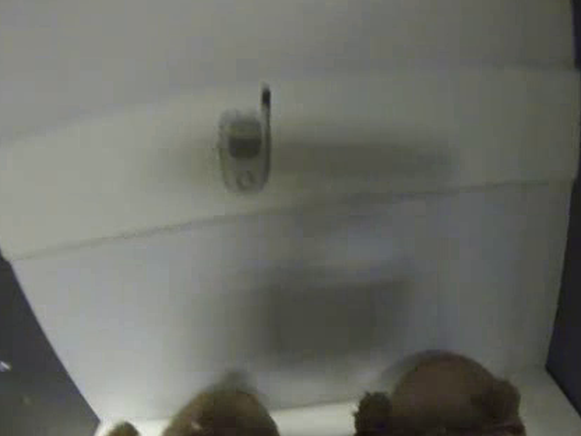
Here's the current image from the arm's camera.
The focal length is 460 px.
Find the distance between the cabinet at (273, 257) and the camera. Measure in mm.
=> about 249 mm
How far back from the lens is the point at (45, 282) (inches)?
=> about 9.9 in
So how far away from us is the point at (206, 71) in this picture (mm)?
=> about 212 mm
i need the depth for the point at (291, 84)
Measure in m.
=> about 0.215 m
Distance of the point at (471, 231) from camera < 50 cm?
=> yes
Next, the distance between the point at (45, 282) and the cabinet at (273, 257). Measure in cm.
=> about 14.4 cm
